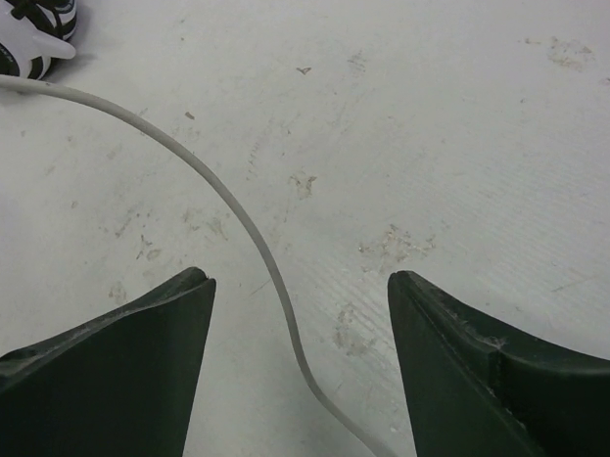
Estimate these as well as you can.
Which is closer: the point at [479, 181], the point at [260, 129]? Answer in a sentence.
=> Of the point at [479, 181] and the point at [260, 129], the camera is closer to the point at [479, 181].
How much deeper does the point at [86, 88] sit in the image than the point at [8, 230] in millimeters? No need to be exact. Answer in a sentence.
=> The offset in depth of the point at [86, 88] relative to the point at [8, 230] is 55 millimetres.
For this image, determine the depth of the point at [574, 273]. Give it in millimeters. No need to be exact. Answer in a sentence.
=> Seen from the camera, the point at [574, 273] lies at a depth of 179 millimetres.
Give the depth of the point at [332, 88] relative to the camera. Give it in millimeters. No need to be exact. Answer in a sentence.
=> The distance between the lens and the point at [332, 88] is 278 millimetres.
Please report the distance between the lens and the point at [151, 332]. Give it in millimeters. No need to be exact. Answer in a sentence.
=> From the look of it, the point at [151, 332] is 91 millimetres from the camera.
Q: distance between the point at [574, 273] and the point at [479, 181] in millimeters? No need to be exact. Answer in a sentence.
=> The distance from the point at [574, 273] to the point at [479, 181] is 61 millimetres.
Between the point at [332, 88] and the point at [260, 129], how far is it in millimeters? No need to be exact. Answer in a sentence.
=> distance from the point at [260, 129] to the point at [332, 88] is roughly 54 millimetres
